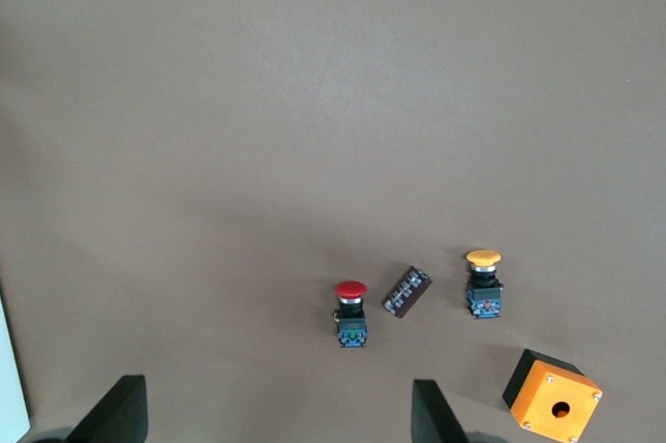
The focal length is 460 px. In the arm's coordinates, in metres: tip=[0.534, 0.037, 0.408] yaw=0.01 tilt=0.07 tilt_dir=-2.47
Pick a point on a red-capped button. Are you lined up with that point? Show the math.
Red-capped button: at (348, 290)
Where the gripper would land: (320, 220)
Error right in the picture ≈ 0.034 m
Error up in the picture ≈ -0.083 m
Picture right, in the arm's axes = (cos(yaw), sin(yaw)) = (cos(0.01), sin(0.01)) = (1.000, 0.010)
Picture up, in the arm's axes = (-sin(yaw), cos(yaw)) = (-0.010, 1.000)
Move = error right × picture right + error up × picture up = 0.034 × (1.000, 0.010) + (-0.083) × (-0.010, 1.000) = (0.035, -0.083) m
Goal = tip + move = (0.534, 0.037) + (0.035, -0.083) = (0.569, -0.046) m
Length of the move = √(0.035² + (-0.083)²) = 0.090 m
Lined up (within 0.02 m)? 0.090 ≥ 0.02, so no
